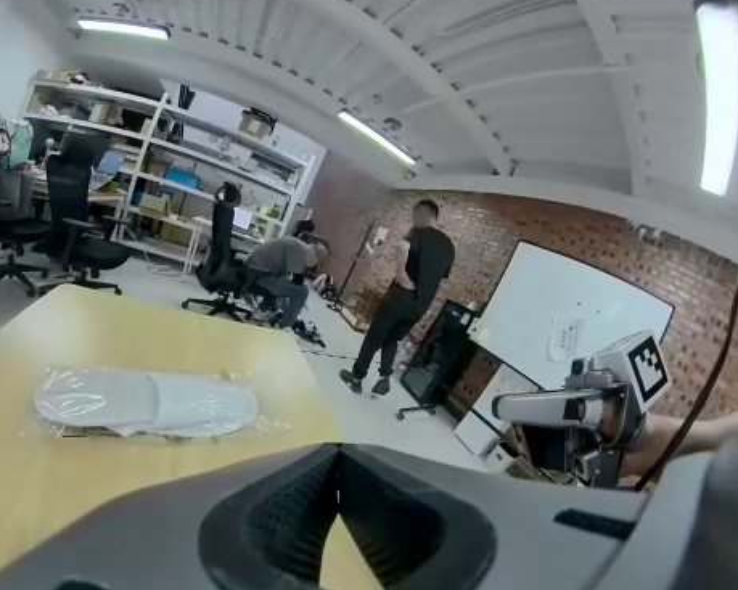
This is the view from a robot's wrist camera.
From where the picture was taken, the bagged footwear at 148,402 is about 21 cm away.
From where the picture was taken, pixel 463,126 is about 225 cm away.
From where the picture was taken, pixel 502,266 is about 256 cm away.
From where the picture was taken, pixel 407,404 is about 218 cm away.
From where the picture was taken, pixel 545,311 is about 156 cm away.
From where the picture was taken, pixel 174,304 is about 179 cm away.
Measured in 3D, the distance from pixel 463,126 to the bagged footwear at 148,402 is 305 cm.
